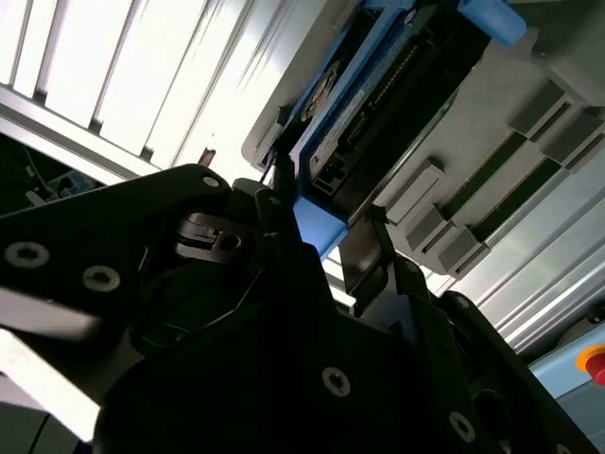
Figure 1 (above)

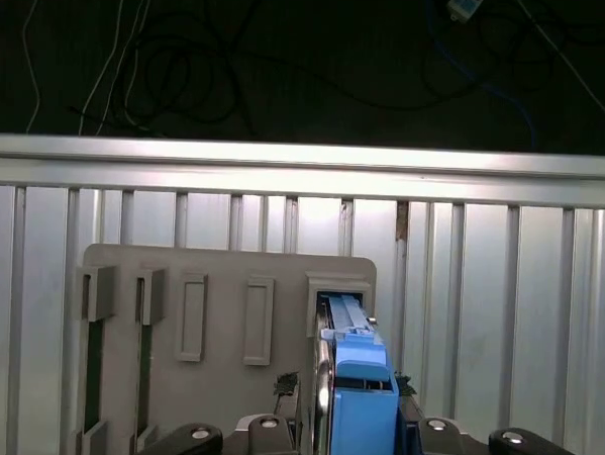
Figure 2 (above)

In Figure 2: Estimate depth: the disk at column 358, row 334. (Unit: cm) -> Depth: 14.7 cm.
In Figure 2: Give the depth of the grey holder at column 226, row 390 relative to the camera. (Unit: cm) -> Its depth is about 27.7 cm.
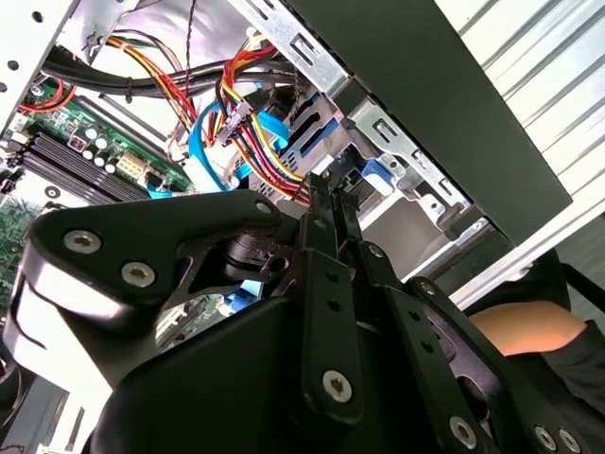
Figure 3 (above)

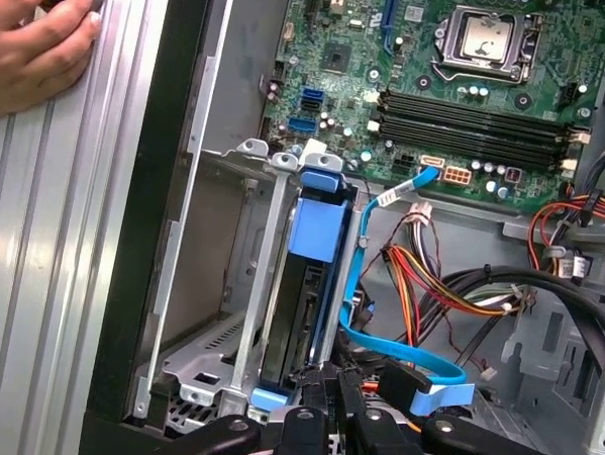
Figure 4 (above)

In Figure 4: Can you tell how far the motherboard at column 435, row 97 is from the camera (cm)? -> That's 31.2 cm.
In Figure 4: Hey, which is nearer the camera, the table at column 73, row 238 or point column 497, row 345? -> Point column 497, row 345, it seems.
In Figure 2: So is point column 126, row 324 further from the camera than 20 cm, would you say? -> Yes.
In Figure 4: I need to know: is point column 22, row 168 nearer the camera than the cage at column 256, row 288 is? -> No.
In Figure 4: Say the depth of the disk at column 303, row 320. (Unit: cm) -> Depth: 19.1 cm.
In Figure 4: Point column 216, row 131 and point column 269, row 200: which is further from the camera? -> My answer is point column 269, row 200.
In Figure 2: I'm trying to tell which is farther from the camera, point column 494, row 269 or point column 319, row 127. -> I think point column 319, row 127.
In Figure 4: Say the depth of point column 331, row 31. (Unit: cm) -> Estimated at 32.4 cm.
